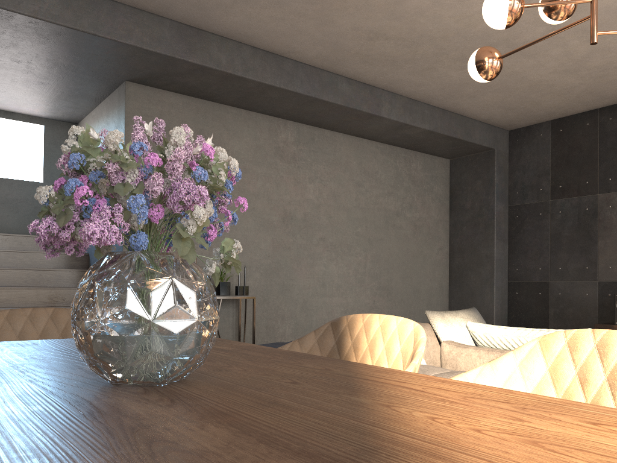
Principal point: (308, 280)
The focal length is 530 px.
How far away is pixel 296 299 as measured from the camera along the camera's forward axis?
5.95 metres

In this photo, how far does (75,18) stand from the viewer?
3.84 meters

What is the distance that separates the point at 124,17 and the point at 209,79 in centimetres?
90

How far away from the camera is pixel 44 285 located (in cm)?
513

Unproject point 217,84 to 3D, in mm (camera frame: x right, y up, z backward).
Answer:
(-834, 1791, -4860)

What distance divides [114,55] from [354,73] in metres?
2.29

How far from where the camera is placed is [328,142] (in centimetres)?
624

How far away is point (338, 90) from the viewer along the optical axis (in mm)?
5356

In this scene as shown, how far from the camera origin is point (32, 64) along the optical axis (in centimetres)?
447

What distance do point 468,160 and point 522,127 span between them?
78 centimetres

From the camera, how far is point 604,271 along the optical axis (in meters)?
6.18

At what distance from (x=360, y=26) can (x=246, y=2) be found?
3.18 ft

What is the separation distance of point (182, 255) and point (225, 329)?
15.7 feet

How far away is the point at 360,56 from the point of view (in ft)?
16.2

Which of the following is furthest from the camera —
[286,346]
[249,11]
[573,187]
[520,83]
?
[573,187]

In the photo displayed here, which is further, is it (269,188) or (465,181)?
(465,181)

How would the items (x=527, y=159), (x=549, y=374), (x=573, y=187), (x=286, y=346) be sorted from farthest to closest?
(x=527, y=159), (x=573, y=187), (x=286, y=346), (x=549, y=374)

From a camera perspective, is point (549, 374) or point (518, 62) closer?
point (549, 374)

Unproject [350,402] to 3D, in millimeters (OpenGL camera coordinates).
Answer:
(53, -154, -673)

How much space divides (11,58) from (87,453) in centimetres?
490

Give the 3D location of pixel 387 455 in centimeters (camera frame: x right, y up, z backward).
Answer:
(7, -15, -46)

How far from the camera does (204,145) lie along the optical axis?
0.75 metres
